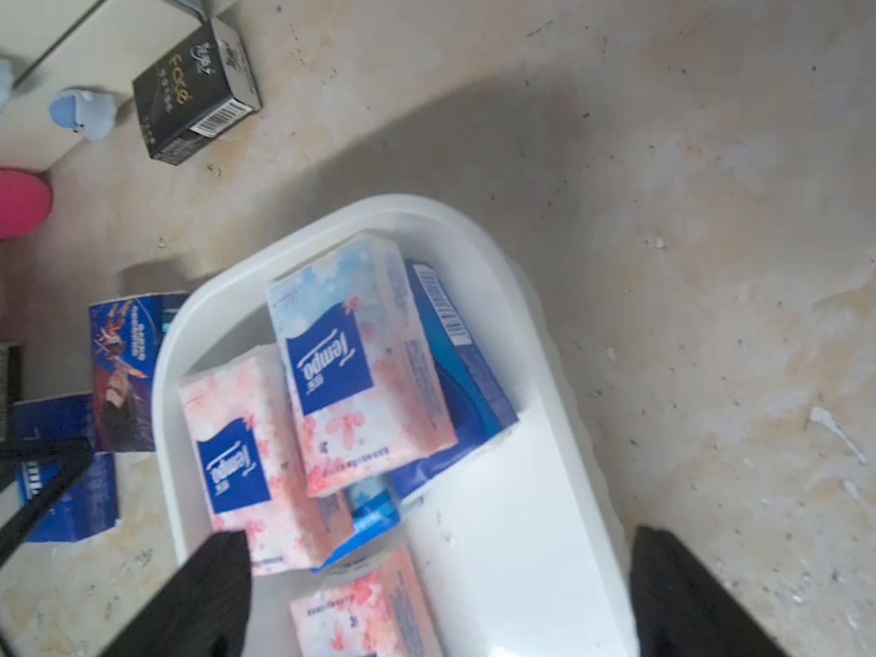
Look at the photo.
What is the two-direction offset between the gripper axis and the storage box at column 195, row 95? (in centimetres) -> 11.4 cm to the left, 2.5 cm up.
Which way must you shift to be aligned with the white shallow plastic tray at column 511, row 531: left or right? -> Right.
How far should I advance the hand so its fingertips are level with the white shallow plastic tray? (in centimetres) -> Roughly 9.2 cm.
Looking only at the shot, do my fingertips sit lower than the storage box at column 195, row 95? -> Yes.
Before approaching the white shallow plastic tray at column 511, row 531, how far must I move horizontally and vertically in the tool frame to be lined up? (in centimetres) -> 3.7 cm to the right, 10.9 cm down.
